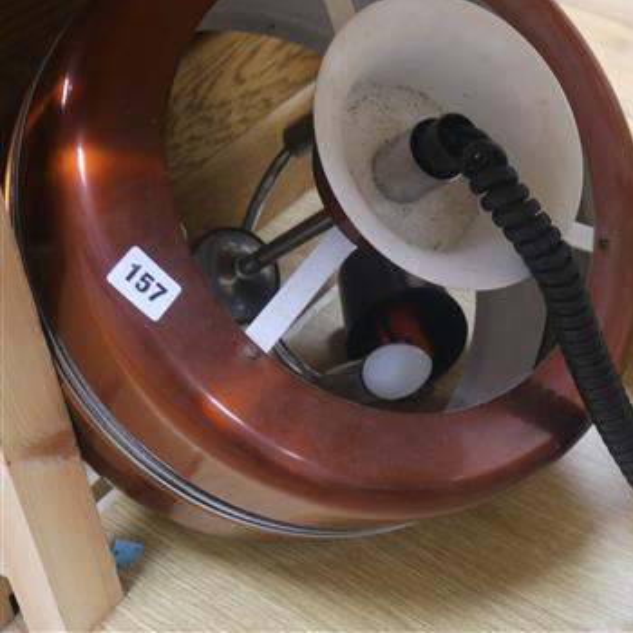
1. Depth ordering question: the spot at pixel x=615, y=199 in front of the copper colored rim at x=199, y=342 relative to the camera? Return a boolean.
false
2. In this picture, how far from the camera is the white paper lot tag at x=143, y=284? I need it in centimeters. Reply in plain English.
Measured from the camera, the white paper lot tag at x=143, y=284 is 124.5 centimeters away.
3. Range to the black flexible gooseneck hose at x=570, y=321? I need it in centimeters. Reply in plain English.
The distance between the lens and the black flexible gooseneck hose at x=570, y=321 is 132.8 centimeters.
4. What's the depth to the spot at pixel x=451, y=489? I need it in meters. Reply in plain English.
Relative to the camera, the spot at pixel x=451, y=489 sits at a depth of 1.323 meters.
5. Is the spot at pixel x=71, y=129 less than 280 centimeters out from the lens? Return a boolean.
true
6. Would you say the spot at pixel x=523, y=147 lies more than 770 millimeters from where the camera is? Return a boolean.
true
